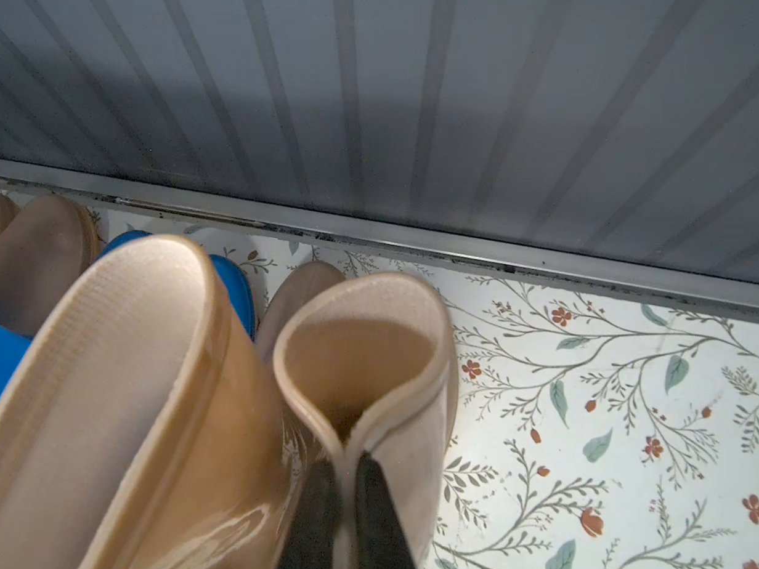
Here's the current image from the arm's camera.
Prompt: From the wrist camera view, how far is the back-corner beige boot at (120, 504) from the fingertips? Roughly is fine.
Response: 5 cm

